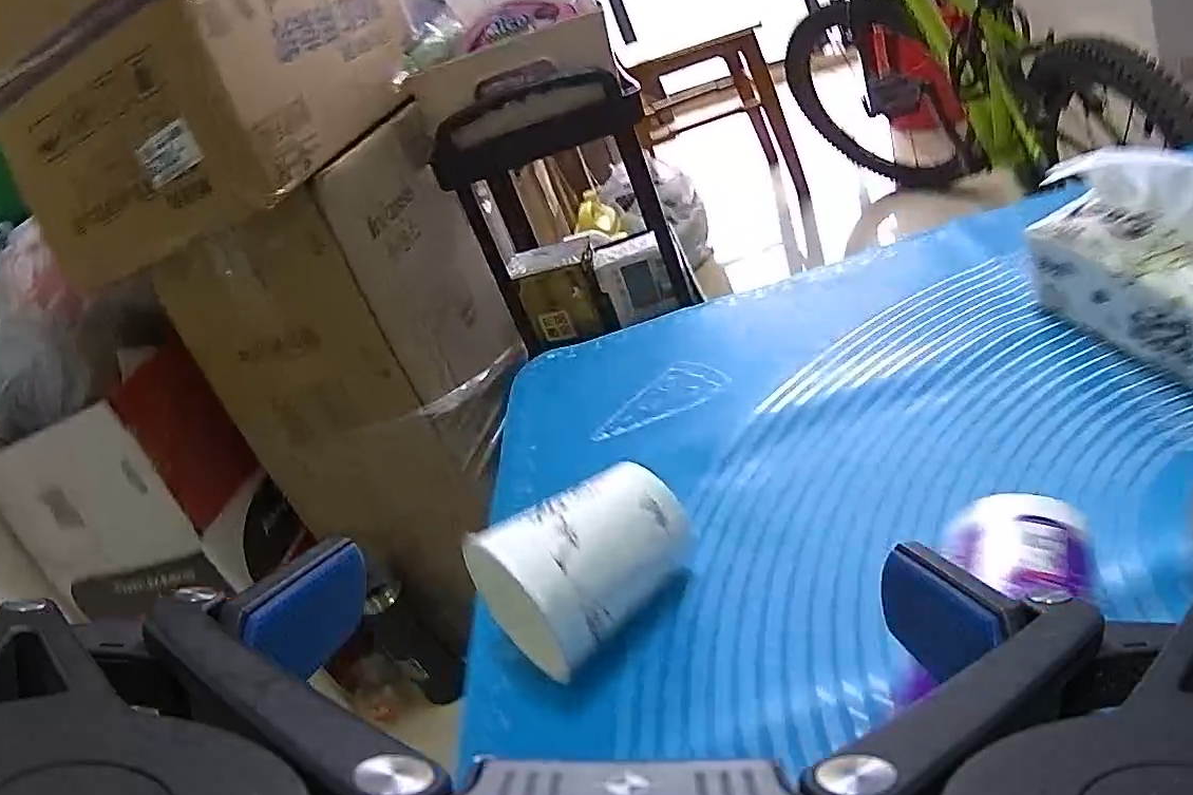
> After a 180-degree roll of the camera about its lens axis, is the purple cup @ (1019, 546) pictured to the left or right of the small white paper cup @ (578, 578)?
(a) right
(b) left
b
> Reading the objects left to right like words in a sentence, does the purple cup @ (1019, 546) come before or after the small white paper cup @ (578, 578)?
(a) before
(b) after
b
